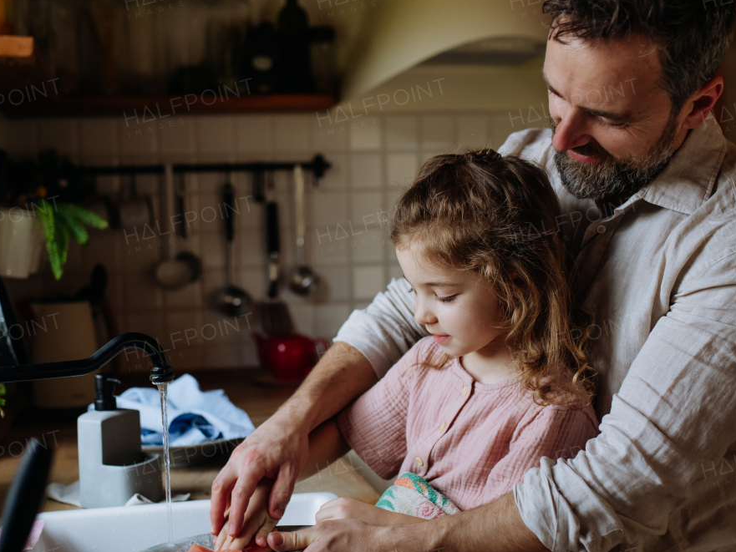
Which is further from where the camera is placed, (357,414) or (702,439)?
(357,414)

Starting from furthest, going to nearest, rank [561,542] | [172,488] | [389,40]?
[389,40]
[172,488]
[561,542]

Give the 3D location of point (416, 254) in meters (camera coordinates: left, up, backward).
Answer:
(-0.06, 0.03, -0.95)

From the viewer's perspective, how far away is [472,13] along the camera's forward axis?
1912mm

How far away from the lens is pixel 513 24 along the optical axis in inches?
75.5

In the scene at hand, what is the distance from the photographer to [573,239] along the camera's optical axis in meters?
1.10

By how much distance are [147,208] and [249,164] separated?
35 cm

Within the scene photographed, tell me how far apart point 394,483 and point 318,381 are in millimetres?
187

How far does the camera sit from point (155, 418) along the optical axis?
1.48 metres

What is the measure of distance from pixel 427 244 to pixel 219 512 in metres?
0.43

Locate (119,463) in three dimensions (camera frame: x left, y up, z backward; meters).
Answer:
(0.41, -0.31, -1.20)

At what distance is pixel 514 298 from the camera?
37.7 inches

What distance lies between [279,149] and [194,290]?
528 millimetres

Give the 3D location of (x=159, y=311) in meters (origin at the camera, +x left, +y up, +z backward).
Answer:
(0.66, -0.11, -2.31)

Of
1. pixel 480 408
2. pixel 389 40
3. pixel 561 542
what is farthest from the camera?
pixel 389 40

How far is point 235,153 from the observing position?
2.36 meters

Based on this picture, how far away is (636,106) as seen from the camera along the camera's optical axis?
0.90 m

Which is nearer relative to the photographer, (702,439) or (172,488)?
(702,439)

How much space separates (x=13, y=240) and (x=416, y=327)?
95cm

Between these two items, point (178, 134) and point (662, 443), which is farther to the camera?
point (178, 134)

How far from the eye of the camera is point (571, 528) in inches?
31.0

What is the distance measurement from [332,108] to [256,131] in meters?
0.26

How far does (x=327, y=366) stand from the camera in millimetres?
1141
